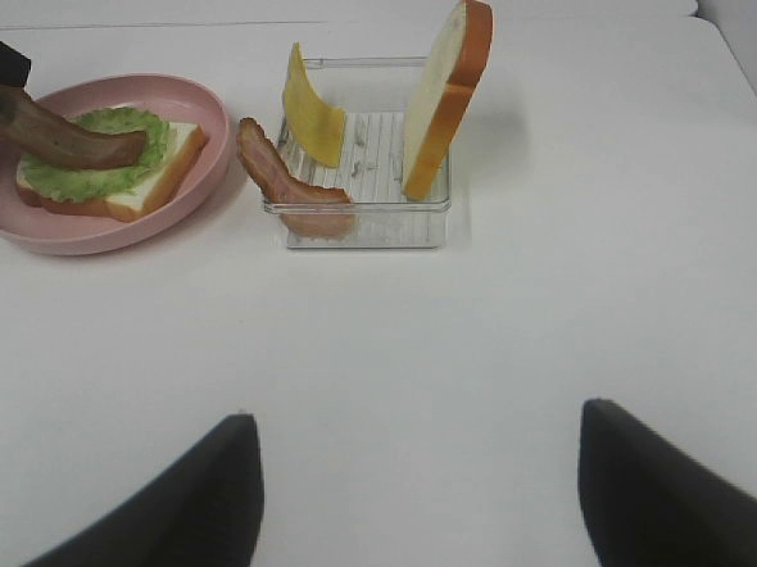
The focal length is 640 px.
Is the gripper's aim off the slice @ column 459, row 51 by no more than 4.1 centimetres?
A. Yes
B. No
B. No
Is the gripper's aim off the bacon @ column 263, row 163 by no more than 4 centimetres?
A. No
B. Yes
A. No
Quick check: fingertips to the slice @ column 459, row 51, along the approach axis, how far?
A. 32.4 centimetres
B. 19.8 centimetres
A. 32.4 centimetres
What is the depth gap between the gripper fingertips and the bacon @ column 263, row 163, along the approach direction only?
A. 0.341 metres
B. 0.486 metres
A. 0.341 metres
